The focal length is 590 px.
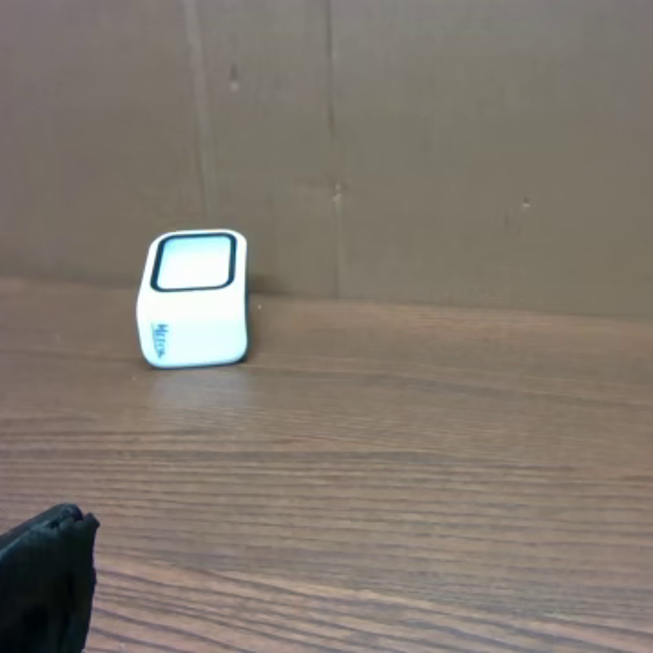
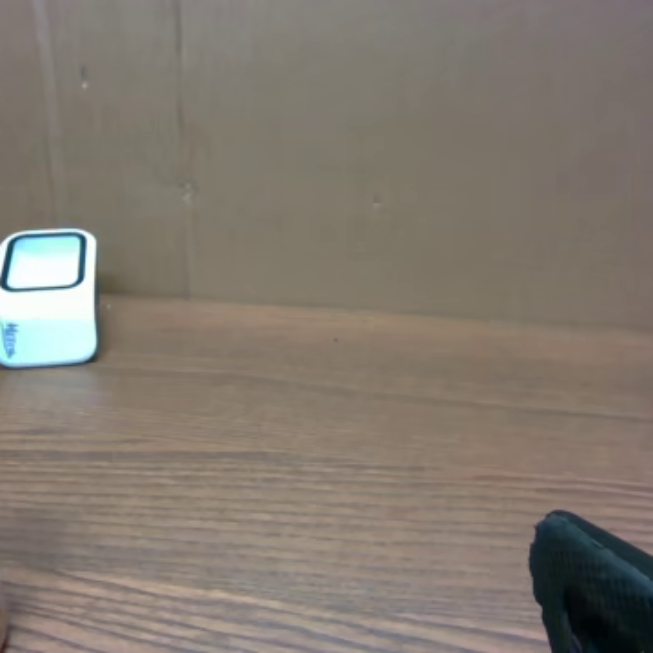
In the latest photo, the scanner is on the left.
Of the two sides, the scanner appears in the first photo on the left.
